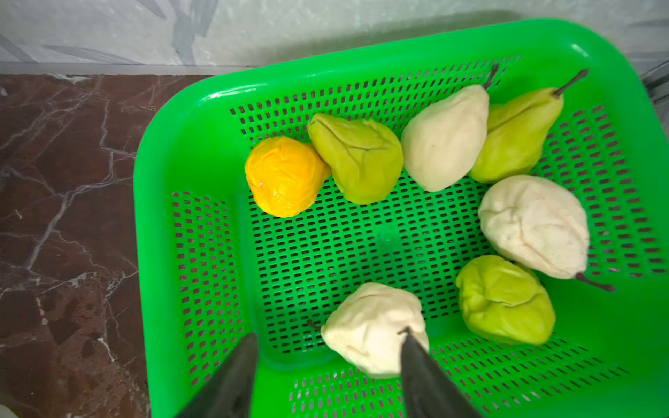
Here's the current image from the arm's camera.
**Question:** After releasing the orange fruit seen at (286, 170), which way in the camera image should the wrist move to get to the green pear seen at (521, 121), left or right?
(A) left
(B) right
**Answer:** (B)

**Question:** Suppose the orange fruit seen at (286, 170) is rotated so it points at the green pear. Does it then point left or right in the camera's view?
(A) left
(B) right
**Answer:** (B)

